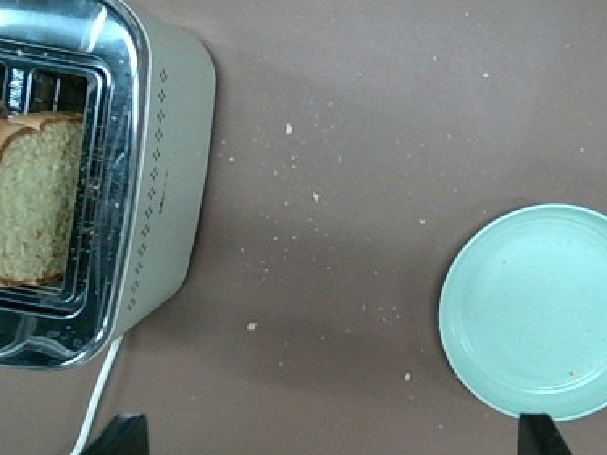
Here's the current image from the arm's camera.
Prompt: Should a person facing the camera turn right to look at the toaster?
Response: yes

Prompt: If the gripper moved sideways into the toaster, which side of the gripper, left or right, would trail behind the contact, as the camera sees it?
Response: right

